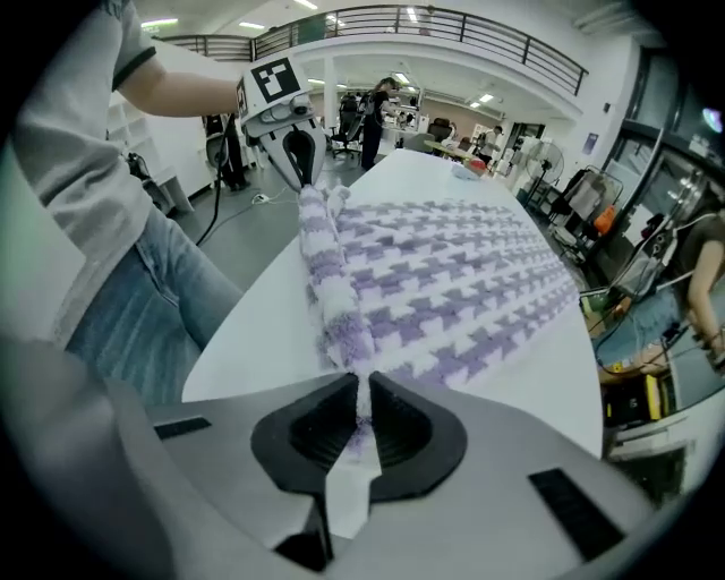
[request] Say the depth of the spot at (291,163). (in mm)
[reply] 210 millimetres.
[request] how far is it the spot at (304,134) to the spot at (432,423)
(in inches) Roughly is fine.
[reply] 14 inches.
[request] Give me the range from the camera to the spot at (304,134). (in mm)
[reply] 205 millimetres.
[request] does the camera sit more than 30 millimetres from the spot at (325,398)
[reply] Yes.
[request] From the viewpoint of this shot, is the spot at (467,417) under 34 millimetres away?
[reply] No.
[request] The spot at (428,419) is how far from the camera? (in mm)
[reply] 57 millimetres.
